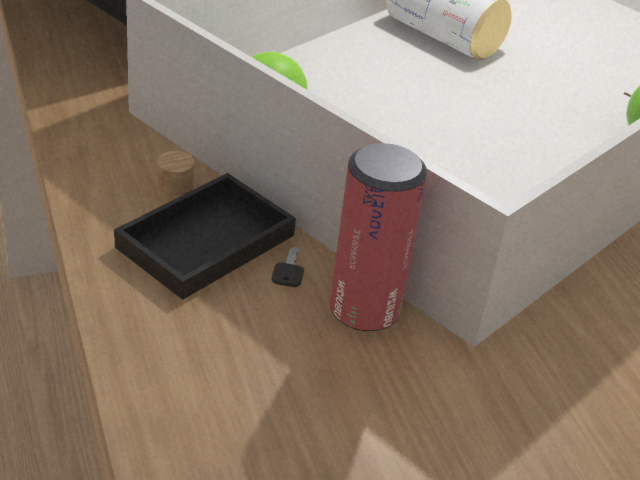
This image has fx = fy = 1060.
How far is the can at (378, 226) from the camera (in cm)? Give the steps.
Real size ~ 13.8 cm
Endpoints: (364, 330), (390, 144)
Size in pixels = sqrt((390 - 364)**2 + (330 - 144)**2) = 188 px
Depth = focal length * real size / size in pixels = 1060 * 13.8 / 188 = 77.8 cm
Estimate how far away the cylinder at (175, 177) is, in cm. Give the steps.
Real size ~ 3.6 cm
Endpoints: (175, 151), (175, 194)
Size in pixels = 194 - 151 = 43 px
Depth = focal length * real size / size in pixels = 1060 * 3.6 / 43 = 88.7 cm
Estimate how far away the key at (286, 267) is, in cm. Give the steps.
Real size ~ 1.9 cm
Endpoints: (275, 267), (300, 267)
Size in pixels = 300 - 275 = 25 px
Depth = focal length * real size / size in pixels = 1060 * 1.9 / 25 = 80.6 cm
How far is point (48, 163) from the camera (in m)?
0.90
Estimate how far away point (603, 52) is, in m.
1.14
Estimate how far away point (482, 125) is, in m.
1.00
